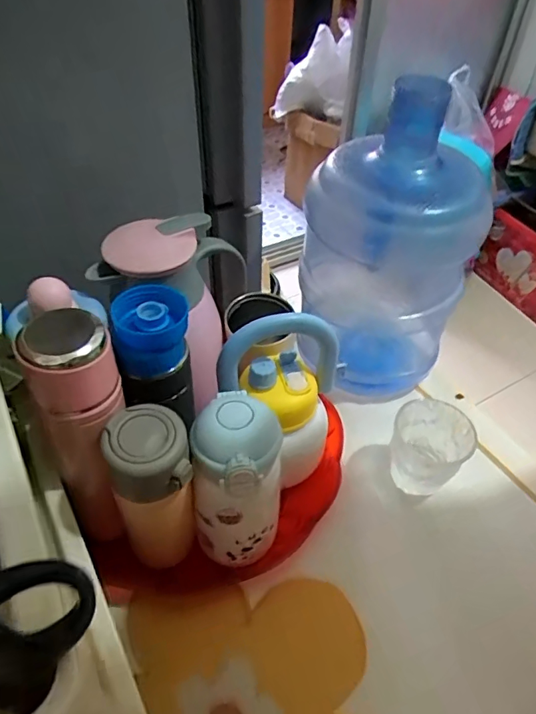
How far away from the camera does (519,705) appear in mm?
393

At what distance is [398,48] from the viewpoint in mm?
1207

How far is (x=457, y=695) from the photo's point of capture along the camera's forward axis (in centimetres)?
40.6

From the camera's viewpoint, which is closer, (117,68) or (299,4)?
(117,68)

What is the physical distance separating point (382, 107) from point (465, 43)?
29.3 centimetres

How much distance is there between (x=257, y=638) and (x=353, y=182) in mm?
457

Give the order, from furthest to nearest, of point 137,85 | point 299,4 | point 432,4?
1. point 299,4
2. point 432,4
3. point 137,85

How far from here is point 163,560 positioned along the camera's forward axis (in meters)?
0.461

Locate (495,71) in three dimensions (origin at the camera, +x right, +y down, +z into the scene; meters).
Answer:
(0.652, -0.817, 1.370)

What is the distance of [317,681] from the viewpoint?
0.418 meters

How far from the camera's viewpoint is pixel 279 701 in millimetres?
405

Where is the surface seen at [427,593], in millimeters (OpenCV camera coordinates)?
(156, 231, 468)

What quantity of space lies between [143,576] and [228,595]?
0.082 meters

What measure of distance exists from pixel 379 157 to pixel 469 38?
3.657ft

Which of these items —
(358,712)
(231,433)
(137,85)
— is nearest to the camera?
(231,433)

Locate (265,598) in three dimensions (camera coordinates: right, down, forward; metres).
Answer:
(-0.003, 0.232, 0.459)

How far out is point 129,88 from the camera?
45.1 centimetres

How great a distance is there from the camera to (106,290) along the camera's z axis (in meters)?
0.422

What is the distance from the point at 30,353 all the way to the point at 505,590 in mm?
462

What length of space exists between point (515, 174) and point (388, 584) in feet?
4.380

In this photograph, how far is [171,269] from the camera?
1.372 ft

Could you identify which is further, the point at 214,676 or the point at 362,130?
the point at 362,130
